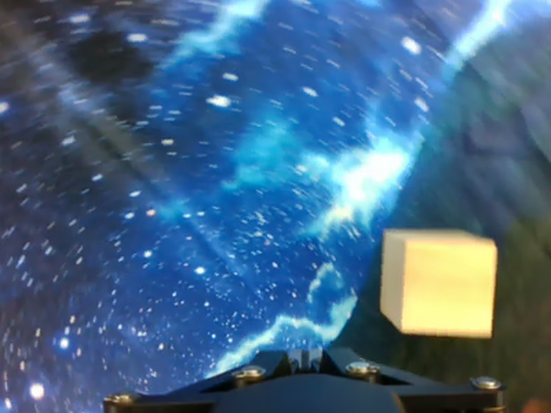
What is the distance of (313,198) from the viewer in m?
0.45

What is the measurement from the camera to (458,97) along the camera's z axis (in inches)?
17.79

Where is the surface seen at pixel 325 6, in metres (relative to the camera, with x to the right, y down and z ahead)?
(0.036, -0.142, 0.440)

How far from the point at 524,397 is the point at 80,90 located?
1.299 feet

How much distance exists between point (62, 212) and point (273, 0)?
208mm

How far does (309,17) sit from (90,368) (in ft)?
0.96

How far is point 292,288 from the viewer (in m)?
0.45

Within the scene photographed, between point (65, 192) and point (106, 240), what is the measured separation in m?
0.04

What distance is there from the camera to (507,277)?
46.3 centimetres

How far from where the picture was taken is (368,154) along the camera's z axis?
1.478 feet

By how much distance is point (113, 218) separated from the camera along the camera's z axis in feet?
1.45

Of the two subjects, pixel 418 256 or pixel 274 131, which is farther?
pixel 274 131

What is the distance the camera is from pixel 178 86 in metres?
0.44

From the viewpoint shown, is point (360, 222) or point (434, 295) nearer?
point (434, 295)

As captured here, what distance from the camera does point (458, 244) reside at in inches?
15.82

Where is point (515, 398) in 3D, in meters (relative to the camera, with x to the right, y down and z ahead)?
(0.184, 0.147, 0.469)

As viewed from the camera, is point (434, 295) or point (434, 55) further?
point (434, 55)

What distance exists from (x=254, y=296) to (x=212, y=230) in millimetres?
57

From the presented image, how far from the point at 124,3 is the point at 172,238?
0.540 feet

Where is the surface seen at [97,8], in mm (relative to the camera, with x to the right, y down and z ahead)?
(-121, -134, 429)

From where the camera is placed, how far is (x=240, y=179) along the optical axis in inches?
17.54
